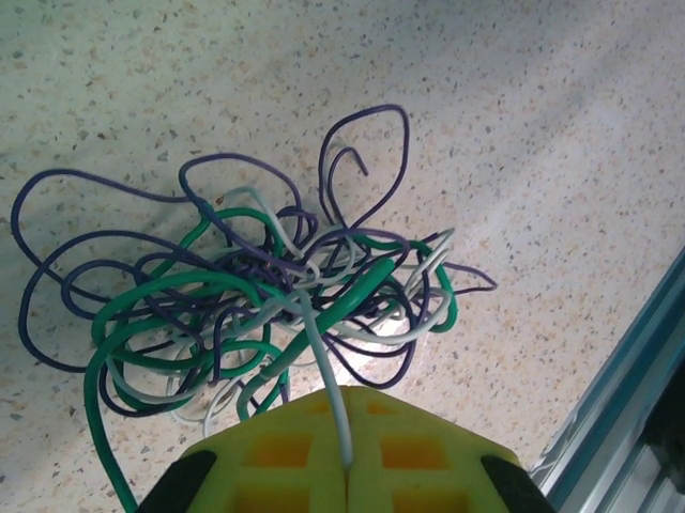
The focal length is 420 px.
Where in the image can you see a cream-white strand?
(322, 354)

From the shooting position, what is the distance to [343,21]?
188mm

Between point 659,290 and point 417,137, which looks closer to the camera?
point 417,137

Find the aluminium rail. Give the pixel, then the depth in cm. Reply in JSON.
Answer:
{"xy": [632, 374], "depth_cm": 26.6}

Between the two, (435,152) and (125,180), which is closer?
(125,180)

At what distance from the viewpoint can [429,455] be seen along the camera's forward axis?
70 millimetres

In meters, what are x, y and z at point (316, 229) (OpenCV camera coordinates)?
(-0.011, -0.011, 0.176)

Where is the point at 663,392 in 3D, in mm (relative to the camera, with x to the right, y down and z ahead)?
(205, 87, 263)

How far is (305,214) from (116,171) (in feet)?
0.234

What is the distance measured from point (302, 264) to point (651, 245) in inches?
9.40

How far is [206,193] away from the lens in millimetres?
160

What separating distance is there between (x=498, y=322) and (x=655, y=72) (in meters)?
0.217

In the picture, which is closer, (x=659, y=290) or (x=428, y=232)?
(x=428, y=232)

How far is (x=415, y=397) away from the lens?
0.627 ft

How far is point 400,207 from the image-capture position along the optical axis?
194mm

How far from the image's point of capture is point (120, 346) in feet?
0.418

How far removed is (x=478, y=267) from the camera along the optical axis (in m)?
0.210

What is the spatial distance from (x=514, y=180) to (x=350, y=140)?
9.7 centimetres

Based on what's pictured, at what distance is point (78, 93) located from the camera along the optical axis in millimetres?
145
